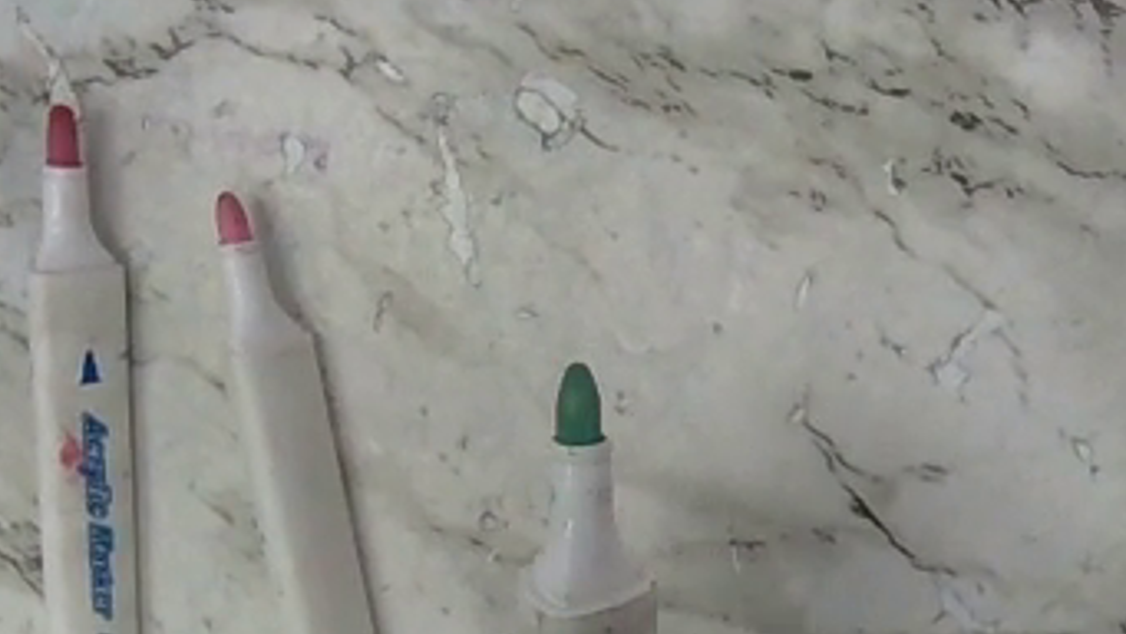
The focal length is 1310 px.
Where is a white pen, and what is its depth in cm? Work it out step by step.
Position in the image: (80, 288)
Opposite edges: (42, 470), (134, 466)
Apparent span = √((134 − 42)² + (470 − 466)²) = 92 px
Actual span ≈ 1.2 cm
Depth = focal length × actual span ÷ apparent span = 1310 × 1.2 ÷ 92 = 17.1 cm
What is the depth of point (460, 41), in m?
0.16
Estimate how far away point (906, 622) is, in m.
0.17
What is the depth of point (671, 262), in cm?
16.1
